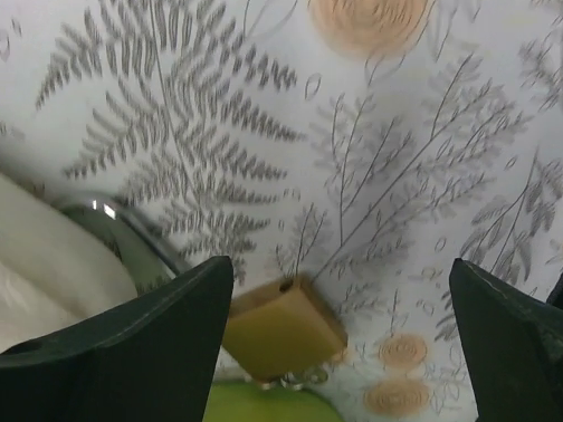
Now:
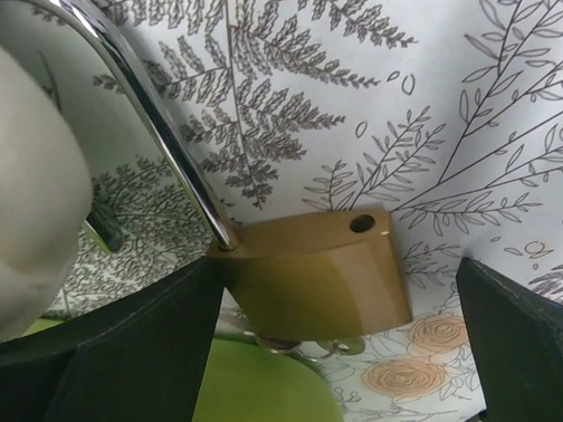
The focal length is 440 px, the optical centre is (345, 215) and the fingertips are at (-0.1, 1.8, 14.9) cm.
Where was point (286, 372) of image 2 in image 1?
[296, 403]
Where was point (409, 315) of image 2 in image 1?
[343, 343]
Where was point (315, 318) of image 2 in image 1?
[283, 355]
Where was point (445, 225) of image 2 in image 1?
[360, 270]
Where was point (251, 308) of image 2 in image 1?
[239, 354]
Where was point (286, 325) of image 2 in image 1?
[265, 363]
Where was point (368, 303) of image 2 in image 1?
[314, 339]
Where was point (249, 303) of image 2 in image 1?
[236, 350]
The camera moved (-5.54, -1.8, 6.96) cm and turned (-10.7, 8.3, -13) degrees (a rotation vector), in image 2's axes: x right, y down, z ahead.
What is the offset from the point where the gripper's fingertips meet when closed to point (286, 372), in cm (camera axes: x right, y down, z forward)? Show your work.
Same point in image 1: (296, 403)
Lens distortion: small
Corrected for the turn = (296, 403) rotated by (10.7, -8.3, 13) degrees = (204, 295)
Shift in x = 204 − 286 = -82 px
Pixels from centre = 204 − 345 = -141 px
Depth = (focal length × move right − pixels from centre × move ahead) / shift = (440 × (-5.54) − (-141) × 6.96) / (-82) = (-2437.6 − (-981.36)) / (-82) = -1456.24 / (-82) = 17.8 cm
Right of the camera = (x − centre x) × depth / focal length = (286 − 345) × 17.8 / 440 = -2.4 cm
Down from the camera = (y − centre y) × depth / focal length = (372 − 215) × 17.8 / 440 = 6.4 cm
Offset = (right, down, depth) − fingertips = (-2.4, 6.4, 17.8) − (-0.1, 1.8, 14.9) = (-2.3, 4.6, 2.9) cm
Is that point where the fingertips would close? no
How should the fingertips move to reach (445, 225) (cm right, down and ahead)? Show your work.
Same point in image 1: (360, 270)
Lens distortion: small
Corrected for the turn = (360, 270) rotated by (10.7, -8.3, 13) degrees = (293, 183)
Shift in x = 293 − 445 = -152 px
Pixels from centre = 293 − 345 = -52 px
Depth = (focal length × move right − pixels from centre × move ahead) / shift = (440 × (-5.54) − (-52) × 6.96) / (-152) = (-2437.6 − (-361.92)) / (-152) = -2075.68 / (-152) = 13.7 cm
Right of the camera = (x − centre x) × depth / focal length = (445 − 345) × 13.7 / 440 = 3.1 cm
Down from the camera = (y − centre y) × depth / focal length = (225 − 215) × 13.7 / 440 = 0.3 cm
Offset = (right, down, depth) − fingertips = (3.1, 0.3, 13.7) − (-0.1, 1.8, 14.9) = (3.2, -1.5, -1.2) cm
Is that point where the fingertips would close? no
